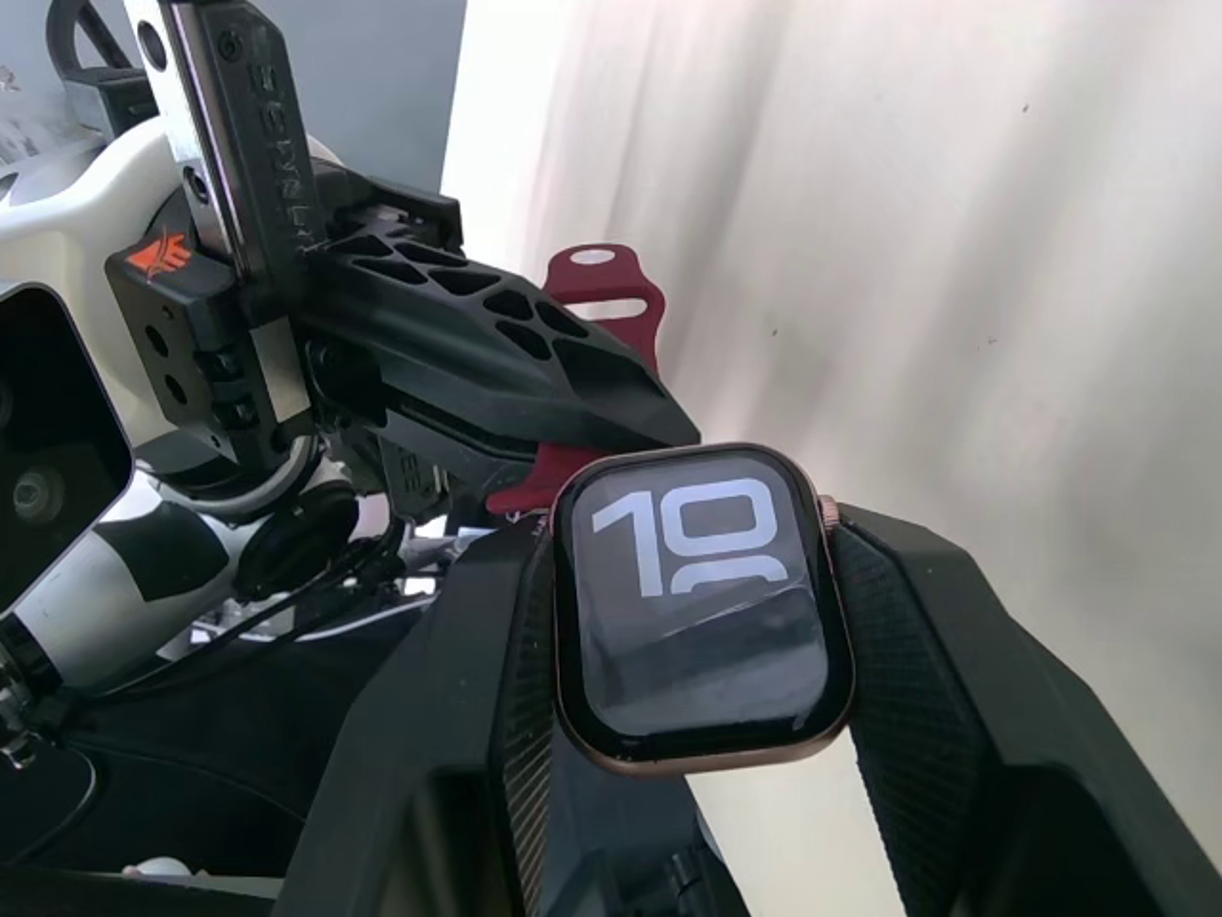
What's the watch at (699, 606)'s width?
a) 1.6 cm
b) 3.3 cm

b) 3.3 cm

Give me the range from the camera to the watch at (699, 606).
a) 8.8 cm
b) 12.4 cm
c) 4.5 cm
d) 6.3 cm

a) 8.8 cm

